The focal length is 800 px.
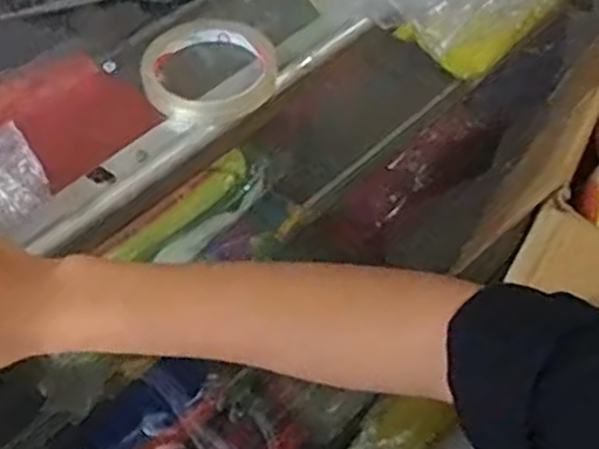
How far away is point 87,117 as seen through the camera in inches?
29.26

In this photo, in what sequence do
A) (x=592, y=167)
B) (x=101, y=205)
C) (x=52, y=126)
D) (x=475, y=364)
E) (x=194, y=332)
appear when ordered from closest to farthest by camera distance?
1. (x=475, y=364)
2. (x=194, y=332)
3. (x=101, y=205)
4. (x=52, y=126)
5. (x=592, y=167)

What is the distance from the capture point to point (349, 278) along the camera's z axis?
41.5 cm

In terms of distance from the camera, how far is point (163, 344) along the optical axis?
408mm

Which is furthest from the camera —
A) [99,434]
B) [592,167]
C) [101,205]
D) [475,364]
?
[99,434]

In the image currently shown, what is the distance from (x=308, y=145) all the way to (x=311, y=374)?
19.23 inches

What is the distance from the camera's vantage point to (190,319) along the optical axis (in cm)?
41.1

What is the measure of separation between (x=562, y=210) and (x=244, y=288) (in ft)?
1.211

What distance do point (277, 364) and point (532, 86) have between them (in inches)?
30.90

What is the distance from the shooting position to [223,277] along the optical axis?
416 millimetres

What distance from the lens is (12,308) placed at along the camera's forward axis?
0.385 metres

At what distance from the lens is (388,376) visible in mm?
411

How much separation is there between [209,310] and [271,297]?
3.3cm

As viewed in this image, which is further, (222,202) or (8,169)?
(222,202)

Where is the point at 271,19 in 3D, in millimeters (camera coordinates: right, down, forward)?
(-22, -156, 605)

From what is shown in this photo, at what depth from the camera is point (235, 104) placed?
0.532m

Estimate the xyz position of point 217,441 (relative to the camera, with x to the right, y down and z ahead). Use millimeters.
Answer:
(-124, 325, 1204)

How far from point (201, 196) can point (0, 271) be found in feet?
0.849

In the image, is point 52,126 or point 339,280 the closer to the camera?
point 339,280

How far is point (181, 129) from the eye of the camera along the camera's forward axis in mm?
530

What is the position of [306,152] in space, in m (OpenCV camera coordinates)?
(0.007, -0.079, 0.881)

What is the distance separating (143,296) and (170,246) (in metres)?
0.220
